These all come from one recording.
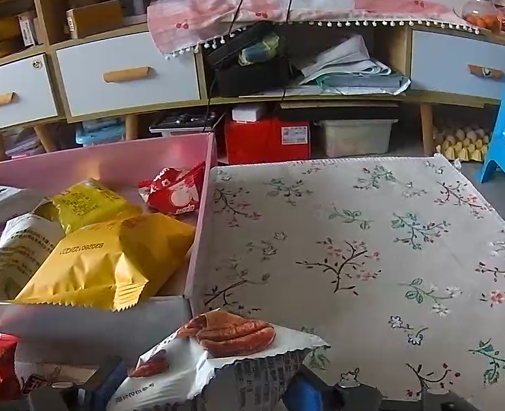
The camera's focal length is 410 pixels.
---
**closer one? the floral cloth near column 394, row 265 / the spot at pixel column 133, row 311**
the spot at pixel column 133, row 311

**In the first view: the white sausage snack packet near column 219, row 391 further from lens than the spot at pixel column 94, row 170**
no

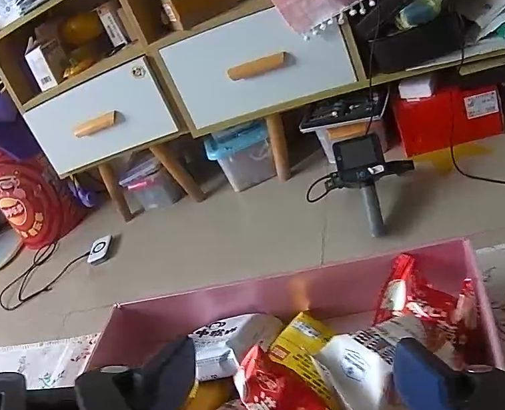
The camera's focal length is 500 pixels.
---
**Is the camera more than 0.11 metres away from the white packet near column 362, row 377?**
yes

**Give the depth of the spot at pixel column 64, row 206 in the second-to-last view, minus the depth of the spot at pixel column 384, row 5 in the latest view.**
-0.562 metres

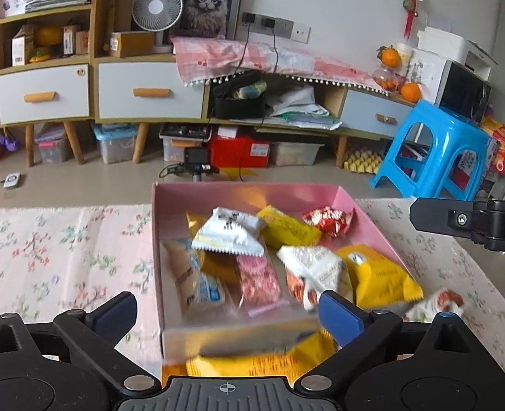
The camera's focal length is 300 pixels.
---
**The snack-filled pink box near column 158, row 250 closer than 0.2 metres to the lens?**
no

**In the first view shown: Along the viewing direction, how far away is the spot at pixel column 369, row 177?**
0.351 metres

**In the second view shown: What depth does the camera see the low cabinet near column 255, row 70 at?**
0.953 metres

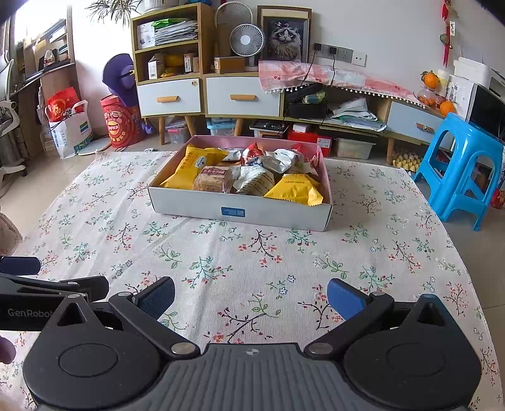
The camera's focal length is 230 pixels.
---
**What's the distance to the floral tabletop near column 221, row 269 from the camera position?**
0.260 metres

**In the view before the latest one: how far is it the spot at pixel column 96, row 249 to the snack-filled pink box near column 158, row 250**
0.087 metres

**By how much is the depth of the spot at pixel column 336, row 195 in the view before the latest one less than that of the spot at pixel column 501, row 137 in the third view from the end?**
0.536 metres

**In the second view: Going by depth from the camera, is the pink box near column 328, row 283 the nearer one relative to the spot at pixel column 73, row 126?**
yes

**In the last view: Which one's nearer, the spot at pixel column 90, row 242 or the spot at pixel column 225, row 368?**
the spot at pixel column 225, row 368

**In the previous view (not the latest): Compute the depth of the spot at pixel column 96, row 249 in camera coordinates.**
0.292 metres

